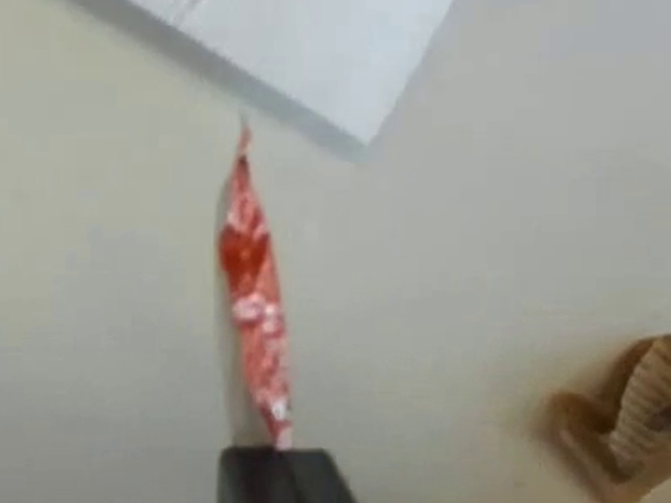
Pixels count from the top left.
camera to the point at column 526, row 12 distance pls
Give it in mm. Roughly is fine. The point at column 526, row 12 sits about 274mm away.
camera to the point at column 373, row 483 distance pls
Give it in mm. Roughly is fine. The point at column 373, row 483 sits about 330mm away.
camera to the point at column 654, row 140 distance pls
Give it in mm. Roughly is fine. The point at column 654, row 140 sits about 306mm away.
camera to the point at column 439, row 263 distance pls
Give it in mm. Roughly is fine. The point at column 439, row 263 sits about 300mm away.
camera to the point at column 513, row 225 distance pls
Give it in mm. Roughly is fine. The point at column 513, row 225 sits about 302mm away.
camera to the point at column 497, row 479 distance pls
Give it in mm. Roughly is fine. The point at column 497, row 479 sits about 347mm away.
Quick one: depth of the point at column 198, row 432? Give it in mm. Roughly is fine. Somewhere near 298mm.
